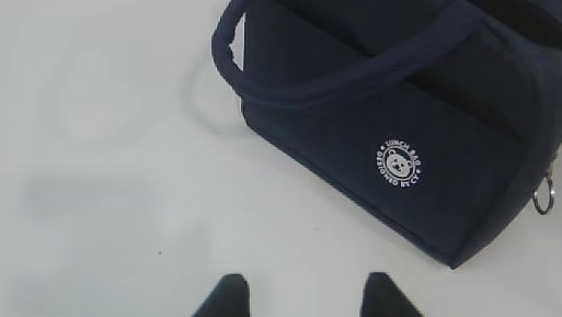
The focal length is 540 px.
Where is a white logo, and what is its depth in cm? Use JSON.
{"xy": [398, 160], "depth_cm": 38.5}
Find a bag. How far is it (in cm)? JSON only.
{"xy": [420, 56], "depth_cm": 30.2}
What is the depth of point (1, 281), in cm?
40.3
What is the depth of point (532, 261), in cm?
42.1
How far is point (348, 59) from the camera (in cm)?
36.4
